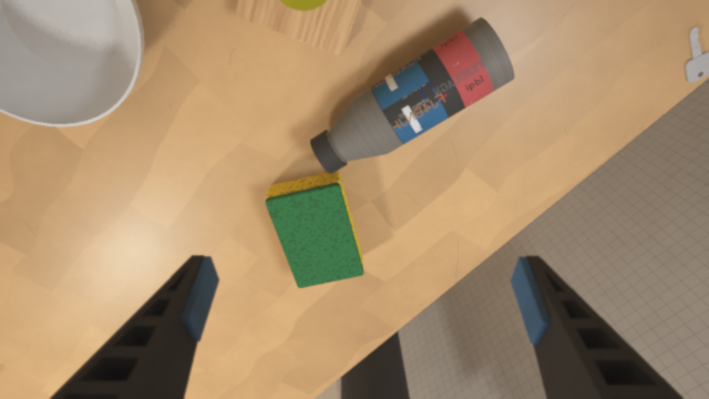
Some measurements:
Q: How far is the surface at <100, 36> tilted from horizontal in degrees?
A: 0
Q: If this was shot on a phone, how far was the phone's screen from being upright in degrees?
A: 60
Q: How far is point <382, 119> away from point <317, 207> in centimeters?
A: 9.2
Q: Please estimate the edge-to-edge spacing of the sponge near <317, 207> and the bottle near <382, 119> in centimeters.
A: 1.0
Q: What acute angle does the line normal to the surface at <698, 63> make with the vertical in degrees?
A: 1
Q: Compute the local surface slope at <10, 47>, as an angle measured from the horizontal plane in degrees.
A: 42
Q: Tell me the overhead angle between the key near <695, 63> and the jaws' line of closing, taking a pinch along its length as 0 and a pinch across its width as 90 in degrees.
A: 62
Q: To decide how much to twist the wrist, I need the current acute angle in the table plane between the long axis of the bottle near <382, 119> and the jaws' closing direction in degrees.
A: 32
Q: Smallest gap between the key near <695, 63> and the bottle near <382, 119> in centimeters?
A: 13.7
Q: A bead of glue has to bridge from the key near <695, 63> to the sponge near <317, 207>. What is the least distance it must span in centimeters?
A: 27.0
